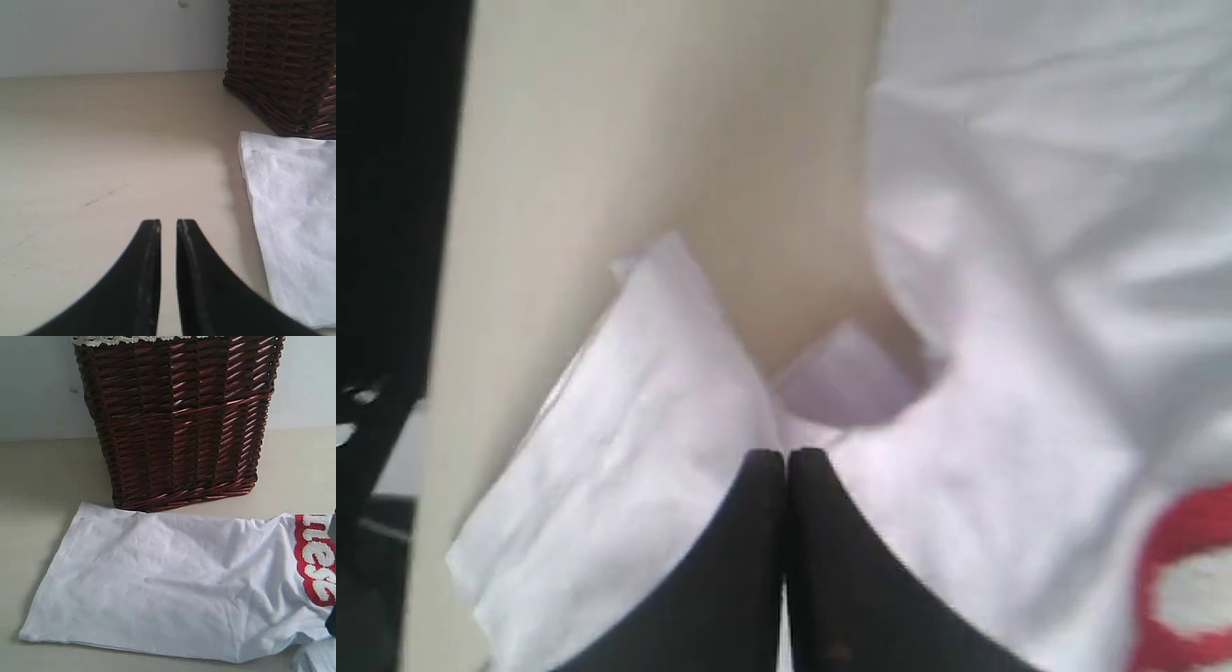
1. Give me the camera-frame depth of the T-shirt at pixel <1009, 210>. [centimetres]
That's 19.5 cm.
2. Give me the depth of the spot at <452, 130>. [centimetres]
That's 24.3 cm.
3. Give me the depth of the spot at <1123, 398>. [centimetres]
That's 17.8 cm.
